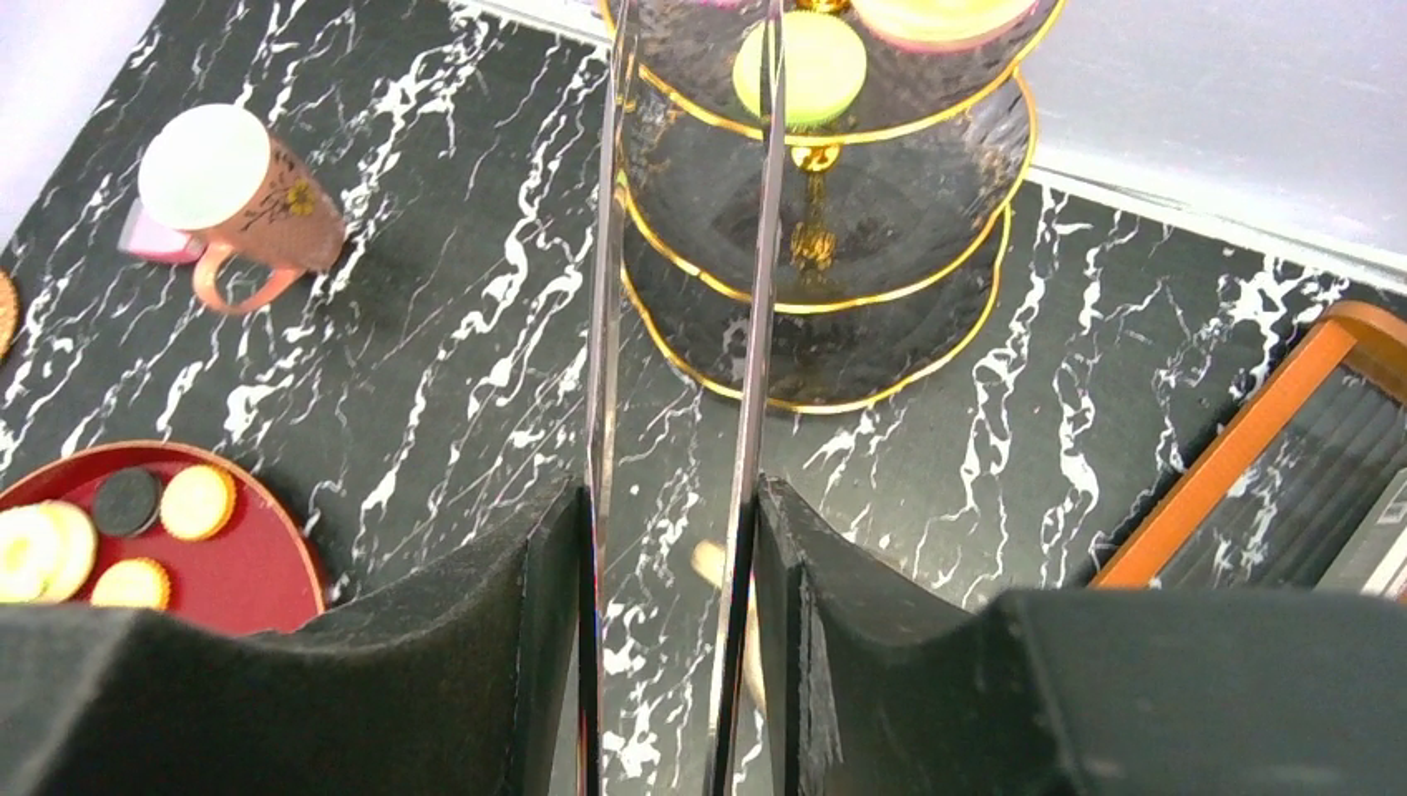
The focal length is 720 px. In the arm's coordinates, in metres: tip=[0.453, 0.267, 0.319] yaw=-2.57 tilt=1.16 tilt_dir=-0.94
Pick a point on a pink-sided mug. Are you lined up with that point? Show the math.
Pink-sided mug: pixel (226, 186)
Spot straight below the gripper: (757, 570)
Gap right in the picture ≈ -0.297 m
Gap up in the picture ≈ 0.218 m
Picture right, in the arm's axes = (cos(yaw), sin(yaw)) = (cos(-2.57), sin(-2.57)) = (-0.841, -0.541)
Picture up, in the arm's axes = (-sin(yaw), cos(yaw)) = (0.541, -0.841)
Move = gap right · picture right + gap up · picture up = -0.297 · (-0.841, -0.541) + 0.218 · (0.541, -0.841) = (0.368, -0.023) m
New position = tip + move = (0.453, 0.267) + (0.368, -0.023) = (0.821, 0.244) m
Distance to move = √(0.368² + (-0.023)²) = 0.369 m
Lined up (within 0.02 m)? 0.369 ≥ 0.02, so no
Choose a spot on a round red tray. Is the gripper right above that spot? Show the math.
Round red tray: pixel (246, 584)
Spot straight below the gripper: (757, 570)
Gap right in the picture ≈ -0.332 m
Gap up in the picture ≈ -0.004 m
Picture right, in the arm's axes = (cos(yaw), sin(yaw)) = (cos(-2.57), sin(-2.57)) = (-0.841, -0.541)
Picture up, in the arm's axes = (-sin(yaw), cos(yaw)) = (0.541, -0.841)
Move = gap right · picture right + gap up · picture up = -0.332 · (-0.841, -0.541) + (-0.004) · (0.541, -0.841) = (0.277, 0.183) m
New position = tip + move = (0.453, 0.267) + (0.277, 0.183) = (0.730, 0.450) m
Distance to move = √(0.277² + 0.183²) = 0.332 m
Lined up (within 0.02 m)? 0.332 ≥ 0.02, so no
